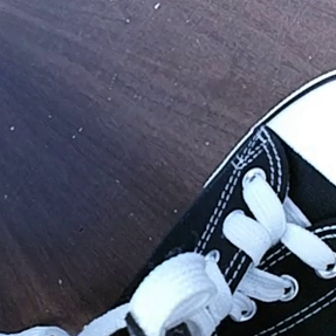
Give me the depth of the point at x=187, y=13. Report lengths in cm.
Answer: Somewhere near 23.0 cm.
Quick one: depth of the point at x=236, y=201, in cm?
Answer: The depth is 14.0 cm.
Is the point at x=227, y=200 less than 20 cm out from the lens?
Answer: yep
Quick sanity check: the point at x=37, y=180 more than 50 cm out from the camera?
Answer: nope
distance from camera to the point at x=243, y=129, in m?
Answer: It's roughly 0.191 m from the lens.
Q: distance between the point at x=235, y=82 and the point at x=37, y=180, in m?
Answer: Just about 0.127 m.
